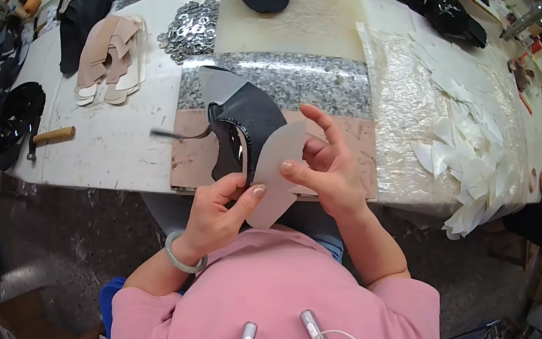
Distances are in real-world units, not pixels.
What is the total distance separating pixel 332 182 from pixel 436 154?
0.36 m

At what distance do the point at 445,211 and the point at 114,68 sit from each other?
34.07 inches

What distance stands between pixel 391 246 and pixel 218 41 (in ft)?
1.64

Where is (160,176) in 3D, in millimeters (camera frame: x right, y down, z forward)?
(-219, 13, 421)

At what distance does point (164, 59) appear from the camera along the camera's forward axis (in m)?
0.44

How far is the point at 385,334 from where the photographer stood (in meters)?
0.17

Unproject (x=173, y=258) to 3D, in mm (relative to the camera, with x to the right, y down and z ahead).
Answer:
(-126, 116, 265)

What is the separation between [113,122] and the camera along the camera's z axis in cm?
42.6

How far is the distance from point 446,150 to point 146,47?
0.75 meters

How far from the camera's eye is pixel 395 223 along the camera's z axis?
44.80 inches

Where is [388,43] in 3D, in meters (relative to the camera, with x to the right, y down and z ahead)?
(0.291, -0.308, 0.445)

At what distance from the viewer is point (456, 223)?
17.26 inches

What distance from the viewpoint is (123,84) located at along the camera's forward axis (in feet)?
1.39

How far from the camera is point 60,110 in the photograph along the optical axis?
431mm

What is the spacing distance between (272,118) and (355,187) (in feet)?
0.40

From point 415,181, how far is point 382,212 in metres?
0.81

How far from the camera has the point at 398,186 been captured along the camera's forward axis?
0.42 metres

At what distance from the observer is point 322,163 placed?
0.928ft
